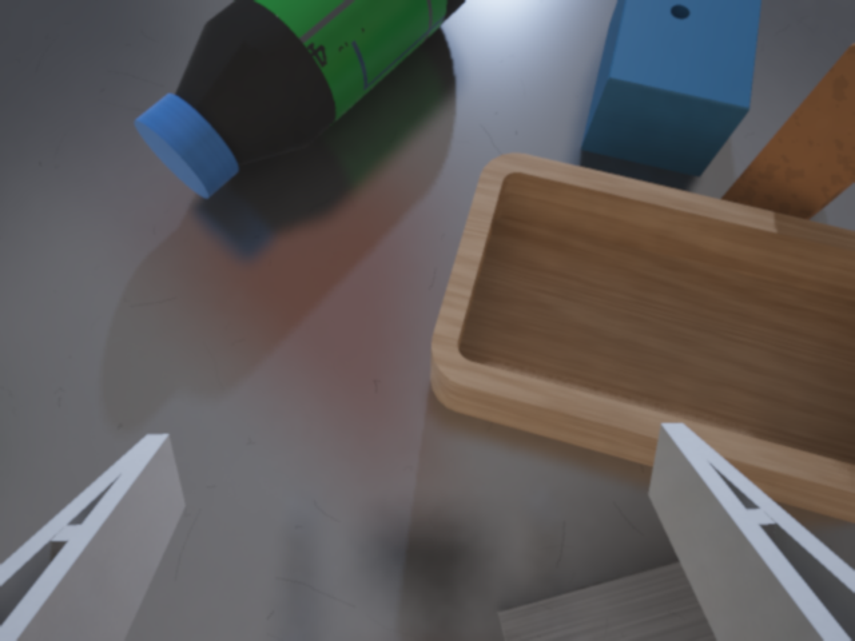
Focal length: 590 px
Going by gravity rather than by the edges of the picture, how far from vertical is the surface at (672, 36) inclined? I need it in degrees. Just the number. 90
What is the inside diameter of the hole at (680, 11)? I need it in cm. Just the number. 0.6
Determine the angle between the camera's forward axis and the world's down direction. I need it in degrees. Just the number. 21
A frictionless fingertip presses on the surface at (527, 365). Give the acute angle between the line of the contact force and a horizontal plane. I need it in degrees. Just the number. 90
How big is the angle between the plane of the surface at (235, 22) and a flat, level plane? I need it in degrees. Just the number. 9
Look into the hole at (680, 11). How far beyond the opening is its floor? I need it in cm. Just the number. 0.4
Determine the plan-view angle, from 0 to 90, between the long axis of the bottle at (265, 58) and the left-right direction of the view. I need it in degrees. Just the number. 50
